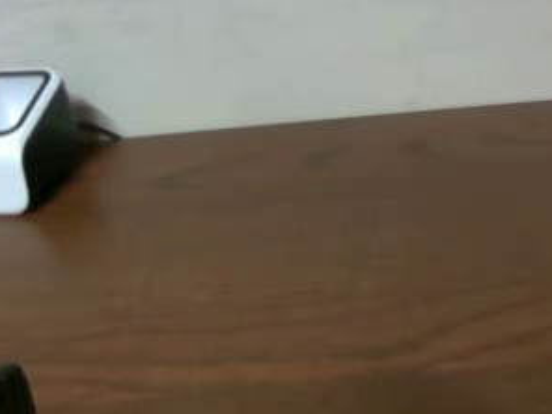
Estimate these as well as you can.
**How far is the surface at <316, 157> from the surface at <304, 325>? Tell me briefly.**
8.6 in

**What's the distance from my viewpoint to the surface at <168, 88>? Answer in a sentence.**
It's 23.9 in away.

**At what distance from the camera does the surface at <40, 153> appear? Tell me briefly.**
Estimated at 20.6 in.

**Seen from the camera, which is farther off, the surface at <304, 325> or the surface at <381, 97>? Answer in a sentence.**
The surface at <381, 97> sits farther back.

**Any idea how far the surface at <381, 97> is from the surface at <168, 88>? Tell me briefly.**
About 8.3 in apart.

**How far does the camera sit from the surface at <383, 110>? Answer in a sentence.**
The camera is 23.9 in from the surface at <383, 110>.

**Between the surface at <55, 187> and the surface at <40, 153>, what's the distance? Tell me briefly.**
1.7 in

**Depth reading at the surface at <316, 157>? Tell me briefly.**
Maybe 21.5 in.

